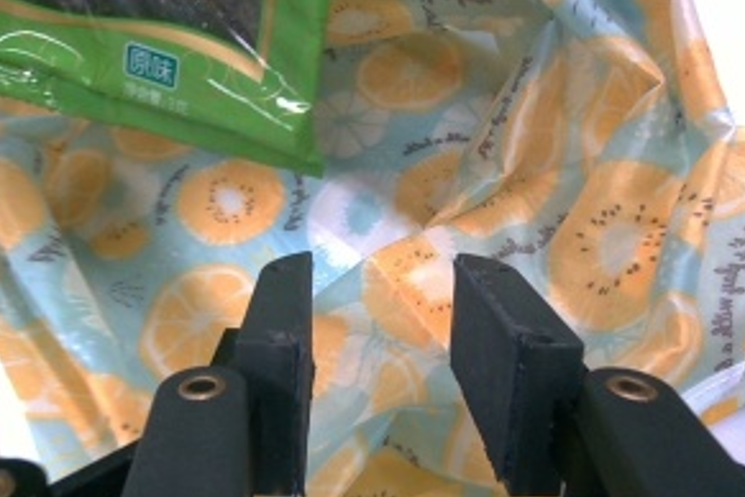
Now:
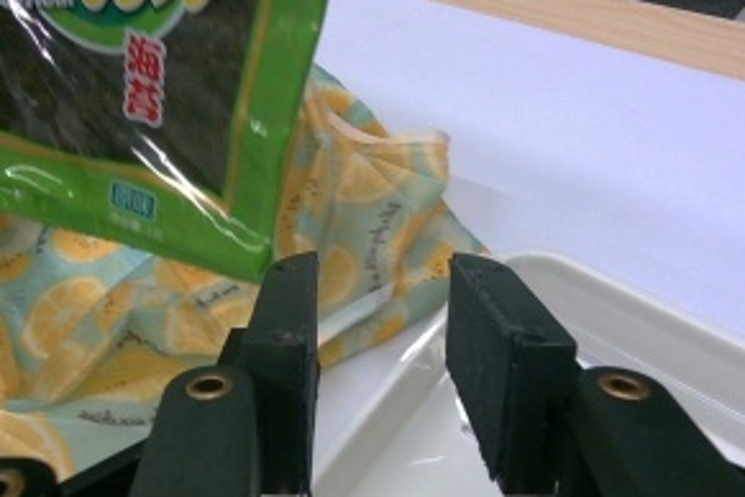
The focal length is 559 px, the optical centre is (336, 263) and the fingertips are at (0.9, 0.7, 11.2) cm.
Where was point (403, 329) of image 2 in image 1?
[734, 412]
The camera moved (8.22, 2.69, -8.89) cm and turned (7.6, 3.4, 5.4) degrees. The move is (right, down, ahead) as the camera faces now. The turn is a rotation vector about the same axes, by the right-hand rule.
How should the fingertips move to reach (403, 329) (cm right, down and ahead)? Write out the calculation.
Match in image 1: (734, 412)
Lens distortion: small
Corrected for the turn = (734, 412) rotated by (-7.6, -3.4, -5.4) degrees = (716, 449)
Parallax in x = 716 - 403 = 313 px
Pixels from centre = 716 - 336 = 380 px
Depth = (focal length * move right - pixels from centre * move ahead) / parallax = (559 * 8.22 - 380 * (-8.89)) / 313 = (4594.98 - (-3378.2)) / 313 = 7973.18 / 313 = 25.5 cm
Right of the camera = (x - centre x) * depth / focal length = (403 - 336) * 25.5 / 559 = 3.1 cm
Down from the camera = (y - centre y) * depth / focal length = (329 - 263) * 25.5 / 559 = 3.0 cm
Offset = (right, down, depth) - fingertips = (3.1, 3.0, 25.5) - (0.9, 0.7, 11.2) = (2.2, 2.3, 14.3) cm
Between the fingers? no
